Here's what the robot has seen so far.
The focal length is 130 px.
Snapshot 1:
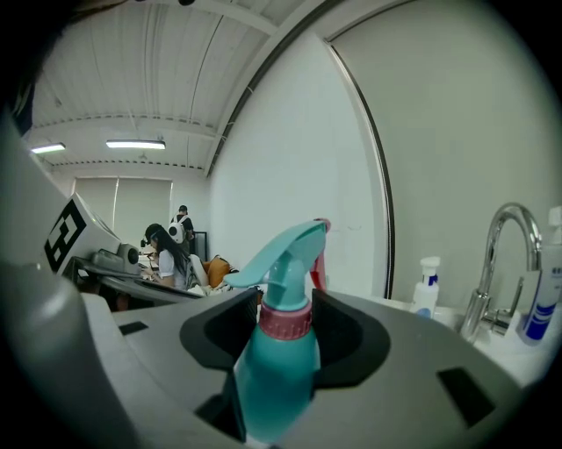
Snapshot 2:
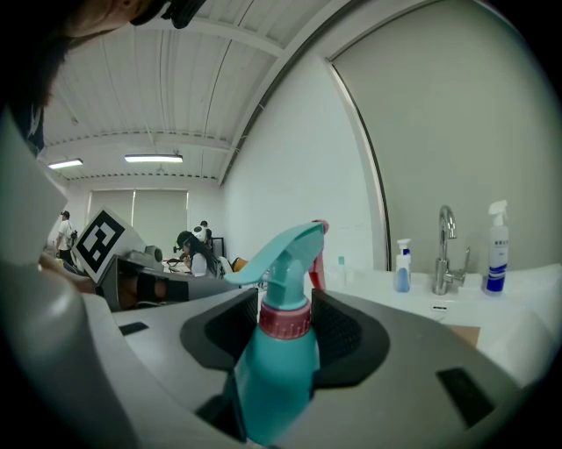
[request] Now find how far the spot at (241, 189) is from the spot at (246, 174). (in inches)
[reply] 10.7 inches
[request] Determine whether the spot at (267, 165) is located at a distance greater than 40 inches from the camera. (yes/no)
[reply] Yes
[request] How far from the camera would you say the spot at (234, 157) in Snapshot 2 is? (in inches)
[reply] 104.0 inches
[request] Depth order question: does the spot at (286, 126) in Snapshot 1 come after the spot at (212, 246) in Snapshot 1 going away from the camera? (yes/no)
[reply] No
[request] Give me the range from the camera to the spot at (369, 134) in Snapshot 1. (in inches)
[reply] 16.4 inches
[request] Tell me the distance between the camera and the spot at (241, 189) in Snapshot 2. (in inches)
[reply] 81.3 inches
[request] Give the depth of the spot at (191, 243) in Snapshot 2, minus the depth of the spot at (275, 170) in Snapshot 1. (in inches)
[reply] 18.5 inches
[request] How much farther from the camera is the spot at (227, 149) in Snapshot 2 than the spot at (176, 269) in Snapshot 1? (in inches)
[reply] 52.6 inches
